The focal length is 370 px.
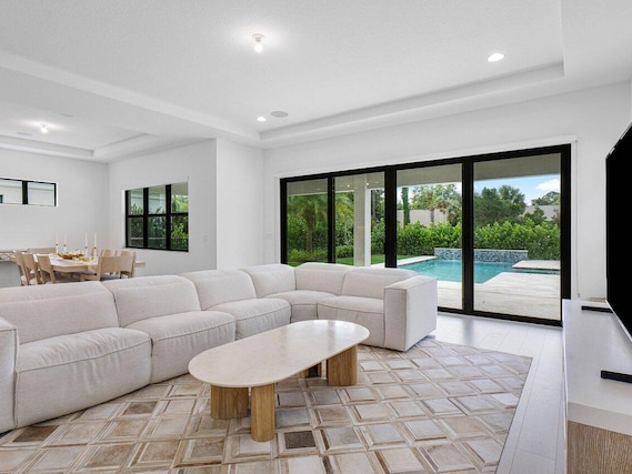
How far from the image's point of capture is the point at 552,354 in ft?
11.2

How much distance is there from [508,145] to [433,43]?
6.10 feet

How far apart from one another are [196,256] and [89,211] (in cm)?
349

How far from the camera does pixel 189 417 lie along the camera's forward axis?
88.0 inches

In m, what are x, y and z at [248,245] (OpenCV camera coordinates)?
(-1.21, 0.16, 6.53)

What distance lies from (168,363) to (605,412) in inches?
102

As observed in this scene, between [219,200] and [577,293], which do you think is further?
[219,200]

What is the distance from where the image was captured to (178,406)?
2382 mm

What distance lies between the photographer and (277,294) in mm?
4327

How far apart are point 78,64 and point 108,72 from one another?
0.27 m

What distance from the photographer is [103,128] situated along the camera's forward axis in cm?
597

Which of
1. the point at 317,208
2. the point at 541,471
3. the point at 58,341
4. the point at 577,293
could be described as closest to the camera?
the point at 541,471

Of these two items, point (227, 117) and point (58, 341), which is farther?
point (227, 117)

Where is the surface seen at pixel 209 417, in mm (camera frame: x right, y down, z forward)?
(-650, 1100, 2234)

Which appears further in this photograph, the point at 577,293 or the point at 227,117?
the point at 227,117

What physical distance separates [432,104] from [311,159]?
233cm

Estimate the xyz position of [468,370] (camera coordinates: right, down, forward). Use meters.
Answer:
(1.23, 1.08, 3.03)

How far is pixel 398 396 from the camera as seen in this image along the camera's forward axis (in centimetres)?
255

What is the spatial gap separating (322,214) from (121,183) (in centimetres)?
456

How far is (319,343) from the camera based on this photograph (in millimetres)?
2552

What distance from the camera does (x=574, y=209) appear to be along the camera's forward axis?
13.4 ft

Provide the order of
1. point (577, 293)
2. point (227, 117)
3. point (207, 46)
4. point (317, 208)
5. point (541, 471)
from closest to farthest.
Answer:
point (541, 471) → point (207, 46) → point (577, 293) → point (227, 117) → point (317, 208)

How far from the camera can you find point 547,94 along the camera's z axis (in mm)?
4206
